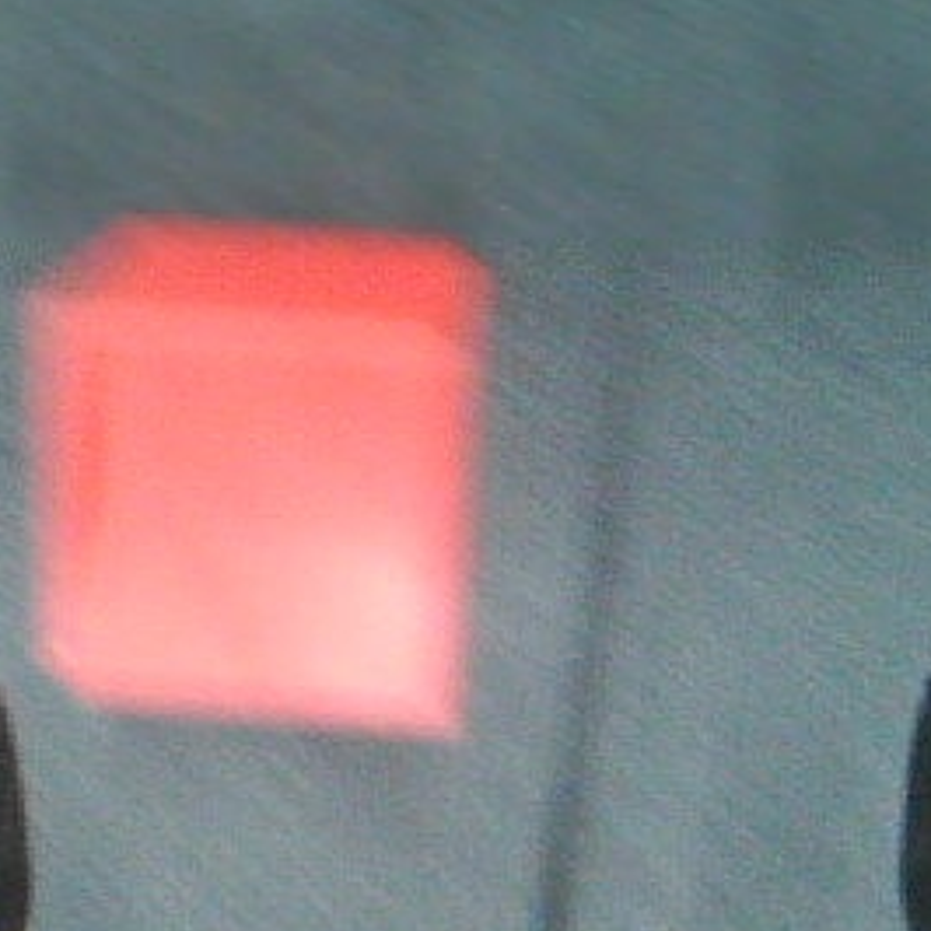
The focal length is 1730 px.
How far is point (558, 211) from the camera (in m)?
0.164
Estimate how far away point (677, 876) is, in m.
0.181
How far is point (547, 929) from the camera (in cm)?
18.4
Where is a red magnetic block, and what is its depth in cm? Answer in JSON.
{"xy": [253, 397], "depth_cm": 14.2}
